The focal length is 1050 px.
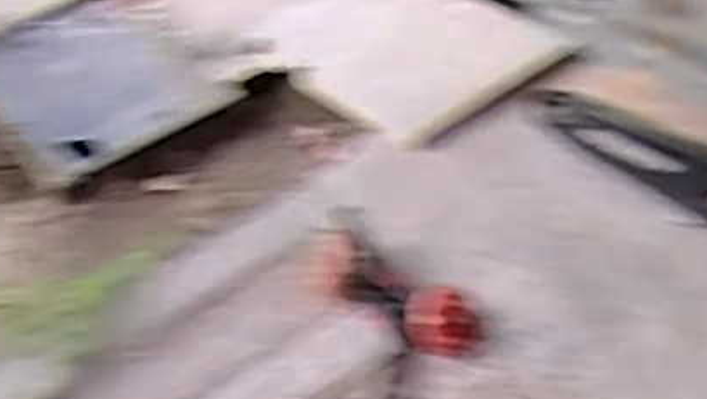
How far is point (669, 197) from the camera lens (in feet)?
5.945

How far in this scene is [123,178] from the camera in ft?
7.157

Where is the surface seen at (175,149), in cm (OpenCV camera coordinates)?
(-37.6, -10.6, 220.1)

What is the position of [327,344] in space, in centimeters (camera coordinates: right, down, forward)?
(-4.2, 23.1, 168.4)

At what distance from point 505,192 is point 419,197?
15.5cm

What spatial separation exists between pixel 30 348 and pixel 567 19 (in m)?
1.172

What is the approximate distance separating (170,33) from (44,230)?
54.2cm

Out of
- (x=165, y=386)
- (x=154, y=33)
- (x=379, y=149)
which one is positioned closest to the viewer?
(x=165, y=386)

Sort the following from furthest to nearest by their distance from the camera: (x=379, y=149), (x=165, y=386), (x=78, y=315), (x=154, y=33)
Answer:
1. (x=154, y=33)
2. (x=379, y=149)
3. (x=78, y=315)
4. (x=165, y=386)

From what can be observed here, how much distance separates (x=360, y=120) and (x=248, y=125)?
0.821 ft

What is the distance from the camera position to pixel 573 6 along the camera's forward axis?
204.6cm

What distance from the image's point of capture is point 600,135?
191.9 cm

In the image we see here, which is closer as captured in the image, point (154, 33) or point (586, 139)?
point (586, 139)

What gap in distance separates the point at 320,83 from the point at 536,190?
58.7 centimetres

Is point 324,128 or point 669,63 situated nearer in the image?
point 669,63

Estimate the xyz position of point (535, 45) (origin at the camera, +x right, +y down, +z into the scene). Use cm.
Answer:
(35.4, -30.1, 206.3)

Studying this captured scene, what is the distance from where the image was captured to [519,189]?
73.62 inches

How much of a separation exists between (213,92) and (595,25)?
0.796 m

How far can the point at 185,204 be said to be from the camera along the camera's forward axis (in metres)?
2.120

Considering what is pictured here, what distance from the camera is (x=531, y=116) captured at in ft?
6.449

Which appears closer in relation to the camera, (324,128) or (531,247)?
(531,247)

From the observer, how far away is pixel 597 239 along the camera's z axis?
69.38 inches

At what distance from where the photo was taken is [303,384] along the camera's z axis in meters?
1.643
